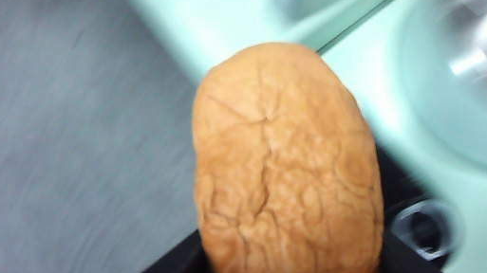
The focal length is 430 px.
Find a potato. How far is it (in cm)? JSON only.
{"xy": [286, 205], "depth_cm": 9.9}
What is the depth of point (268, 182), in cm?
10.1
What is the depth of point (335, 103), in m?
0.11
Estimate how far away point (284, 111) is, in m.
0.11
